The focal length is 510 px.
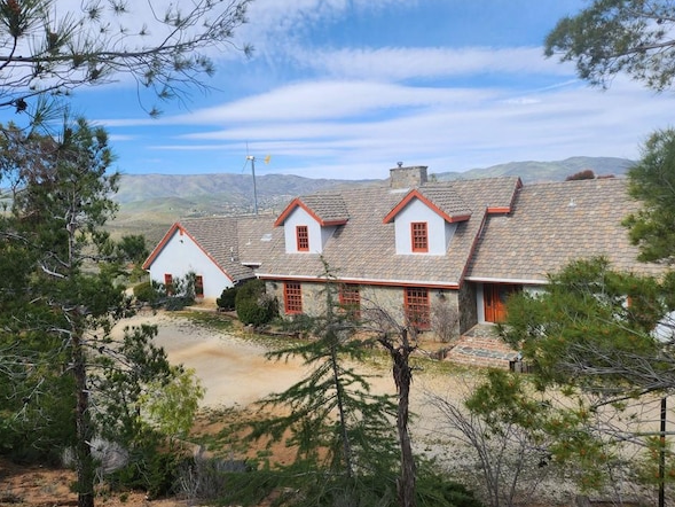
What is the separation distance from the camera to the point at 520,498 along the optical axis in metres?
9.19

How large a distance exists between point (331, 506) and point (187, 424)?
5042 millimetres

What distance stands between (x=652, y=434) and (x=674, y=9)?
6.15 m

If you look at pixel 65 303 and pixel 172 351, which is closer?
pixel 65 303

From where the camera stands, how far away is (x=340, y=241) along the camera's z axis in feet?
73.6

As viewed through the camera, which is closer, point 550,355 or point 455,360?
point 550,355

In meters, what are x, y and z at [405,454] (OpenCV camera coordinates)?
(0.73, 2.17, 5.49)

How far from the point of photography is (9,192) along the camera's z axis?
19.5 feet

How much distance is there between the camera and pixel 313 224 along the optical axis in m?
22.6

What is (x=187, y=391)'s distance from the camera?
33.2 feet

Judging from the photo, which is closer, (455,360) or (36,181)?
(36,181)

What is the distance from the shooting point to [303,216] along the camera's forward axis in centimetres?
2291

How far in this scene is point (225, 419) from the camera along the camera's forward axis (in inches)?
528

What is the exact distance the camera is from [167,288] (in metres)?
9.10

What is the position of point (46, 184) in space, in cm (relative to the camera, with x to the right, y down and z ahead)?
(-413, -99, 724)

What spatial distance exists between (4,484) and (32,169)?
673 centimetres

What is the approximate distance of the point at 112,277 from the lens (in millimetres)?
7807

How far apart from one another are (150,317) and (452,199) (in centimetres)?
1570

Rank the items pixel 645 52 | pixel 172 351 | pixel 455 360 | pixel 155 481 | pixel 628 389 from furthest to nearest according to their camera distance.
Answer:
pixel 172 351, pixel 455 360, pixel 155 481, pixel 645 52, pixel 628 389

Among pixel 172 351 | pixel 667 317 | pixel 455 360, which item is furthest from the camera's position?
pixel 172 351

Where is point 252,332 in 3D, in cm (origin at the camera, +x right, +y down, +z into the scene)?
(-364, 337, 2185)

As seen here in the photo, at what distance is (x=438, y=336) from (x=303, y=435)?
1237cm

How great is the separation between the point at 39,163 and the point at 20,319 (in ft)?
7.15
